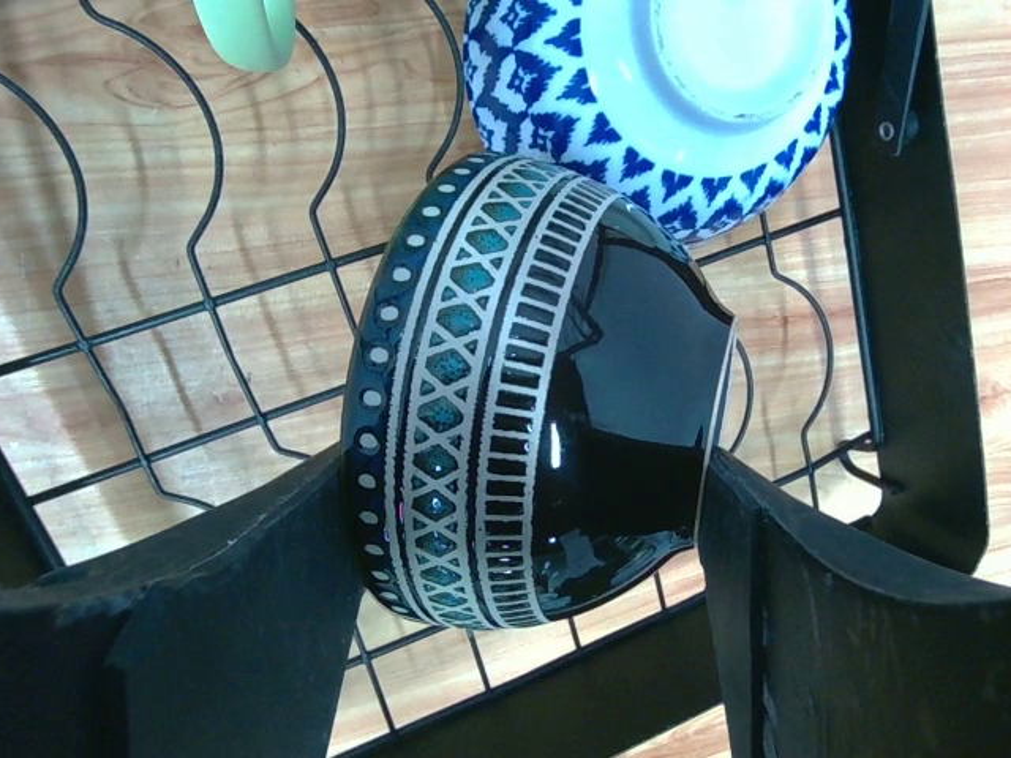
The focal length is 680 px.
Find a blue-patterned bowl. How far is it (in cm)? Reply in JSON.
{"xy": [678, 101], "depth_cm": 16.3}
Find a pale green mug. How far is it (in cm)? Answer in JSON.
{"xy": [231, 30], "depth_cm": 15.3}
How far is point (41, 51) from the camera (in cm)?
18.9
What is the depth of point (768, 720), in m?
0.095
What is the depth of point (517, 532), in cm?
11.3
